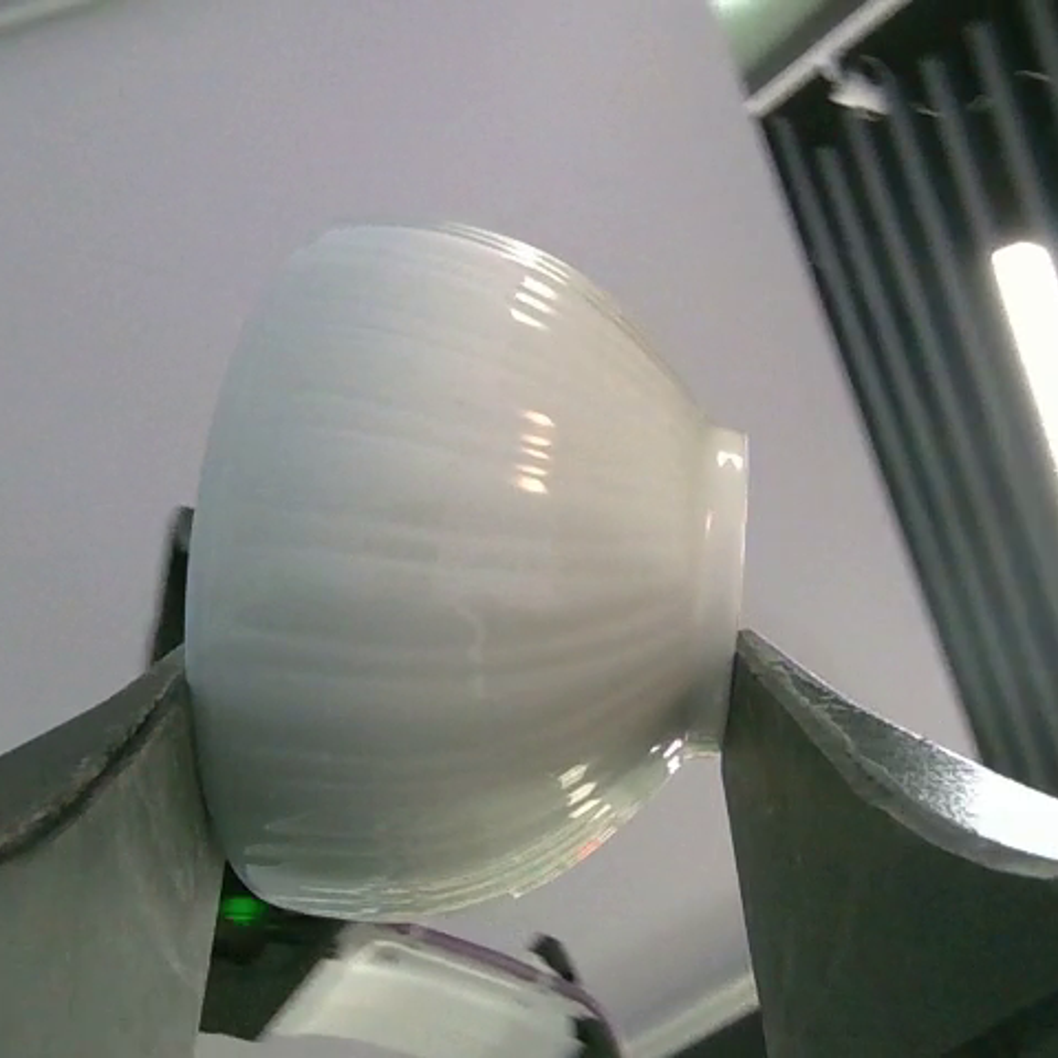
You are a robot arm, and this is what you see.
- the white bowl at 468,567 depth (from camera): 11.9cm
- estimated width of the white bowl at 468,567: 7.5cm
